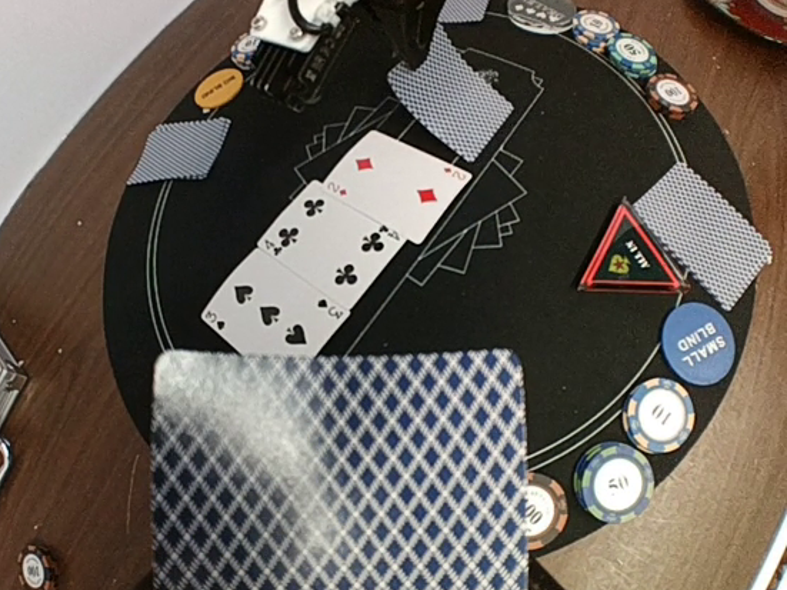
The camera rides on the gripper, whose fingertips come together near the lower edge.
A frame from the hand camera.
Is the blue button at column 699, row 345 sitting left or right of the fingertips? Right.
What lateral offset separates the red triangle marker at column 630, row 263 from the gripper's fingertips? Right by 16.4 cm.
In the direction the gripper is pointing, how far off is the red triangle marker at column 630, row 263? 17.4 cm.
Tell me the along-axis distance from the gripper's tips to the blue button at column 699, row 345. 13.1 cm.
